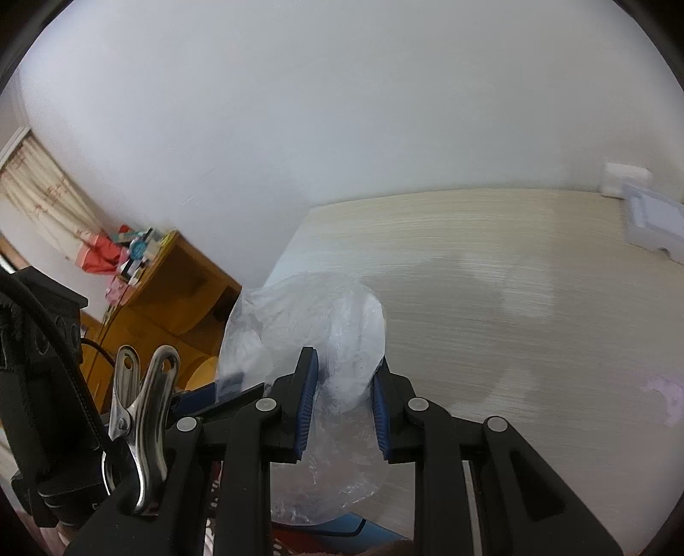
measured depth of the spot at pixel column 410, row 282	26.7 centimetres.
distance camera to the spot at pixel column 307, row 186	42.7 centimetres.
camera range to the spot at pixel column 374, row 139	29.3 centimetres.
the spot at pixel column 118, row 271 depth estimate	101.8 centimetres.
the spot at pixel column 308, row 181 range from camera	41.3 centimetres.
